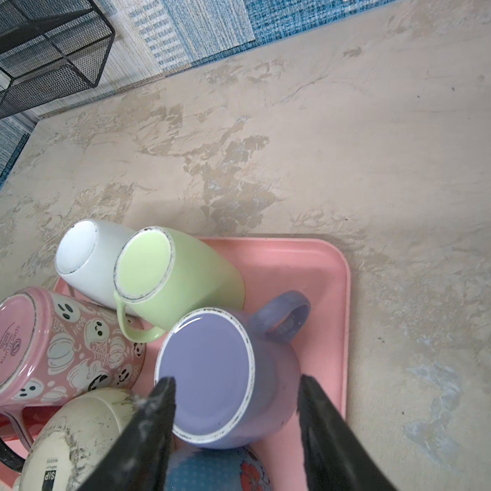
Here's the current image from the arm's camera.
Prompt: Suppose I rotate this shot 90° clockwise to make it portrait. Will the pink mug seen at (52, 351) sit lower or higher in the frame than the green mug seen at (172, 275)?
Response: Higher

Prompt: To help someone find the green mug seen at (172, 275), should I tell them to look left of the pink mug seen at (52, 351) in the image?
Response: No

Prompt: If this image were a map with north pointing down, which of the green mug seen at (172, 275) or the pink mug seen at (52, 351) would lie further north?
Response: The pink mug

